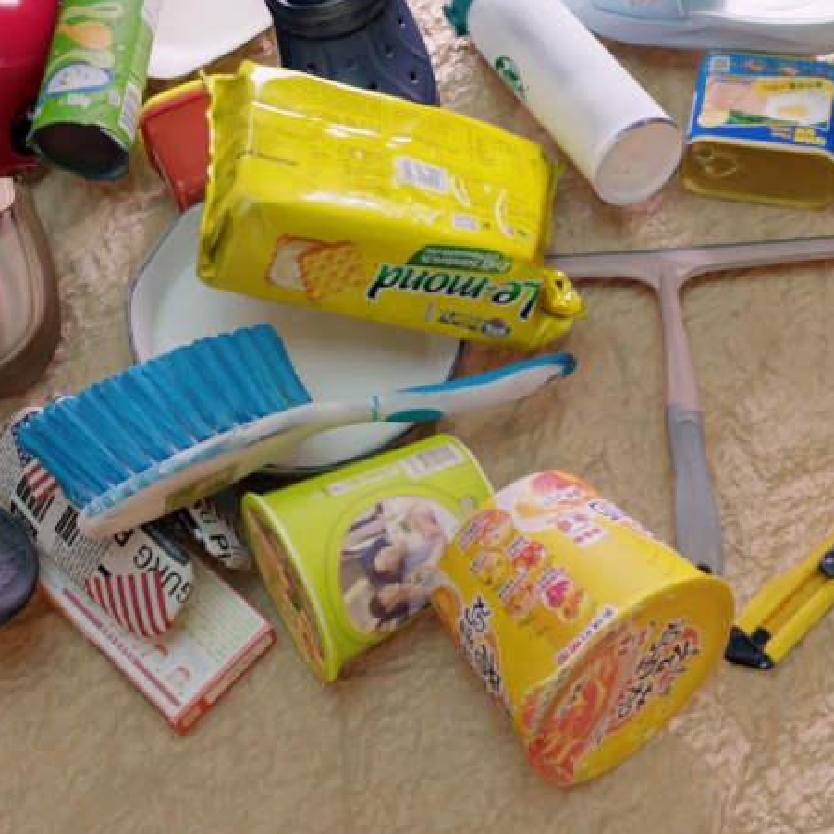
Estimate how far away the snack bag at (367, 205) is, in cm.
103.0
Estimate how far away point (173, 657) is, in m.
0.968
